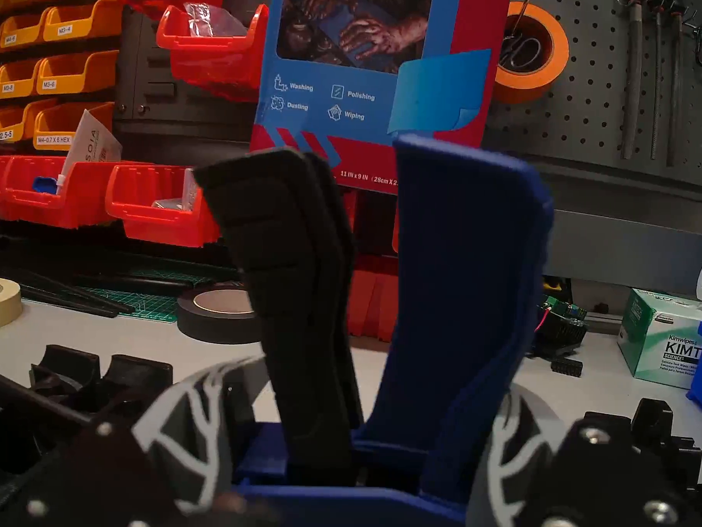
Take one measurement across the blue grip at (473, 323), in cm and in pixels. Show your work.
True size ≈ 3.0 cm
Edge pixels: (399, 314), (533, 332)
Apparent size = sqrt((533 - 399)^2 + (332 - 314)^2) = 135 px
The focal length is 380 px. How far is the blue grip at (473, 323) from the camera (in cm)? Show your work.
Depth = focal length * true size / apparent size = 380 * 3.0 / 135 = 8.4 cm
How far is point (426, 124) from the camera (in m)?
0.279
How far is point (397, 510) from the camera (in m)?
0.088
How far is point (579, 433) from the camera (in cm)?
7.9
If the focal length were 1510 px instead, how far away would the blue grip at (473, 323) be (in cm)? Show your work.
Depth = focal length * true size / apparent size = 1510 * 3.0 / 135 = 33.6 cm
